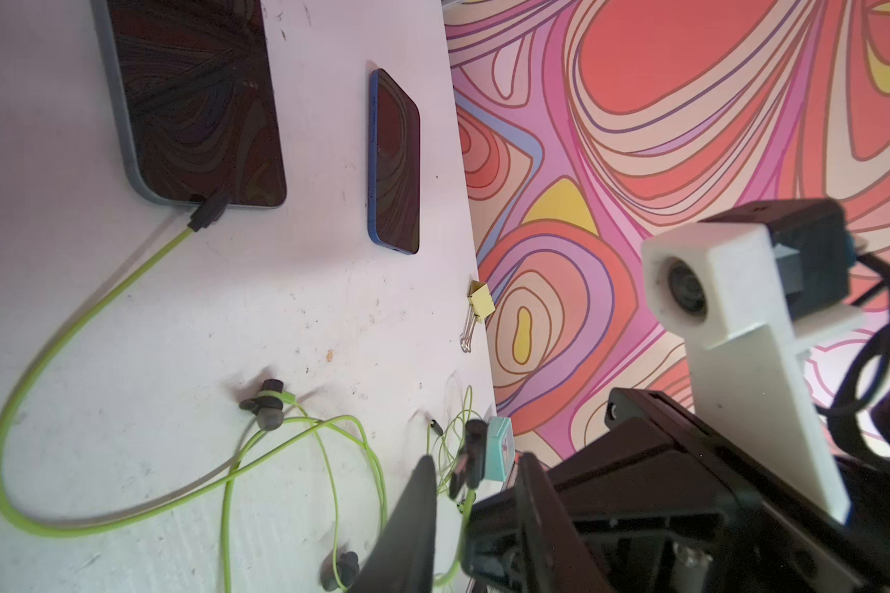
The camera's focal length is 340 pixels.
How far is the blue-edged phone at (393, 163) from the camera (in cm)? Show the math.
True size ≈ 15.0 cm
Edges: (393, 248), (394, 82)
Size in the image = √((394 - 393)² + (248 - 82)²) = 166 px
Depth = focal length × true size / size in the image = 340 × 15.0 / 166 = 30.7 cm
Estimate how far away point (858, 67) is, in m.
0.393
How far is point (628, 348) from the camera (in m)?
0.526
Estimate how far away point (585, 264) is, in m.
0.527
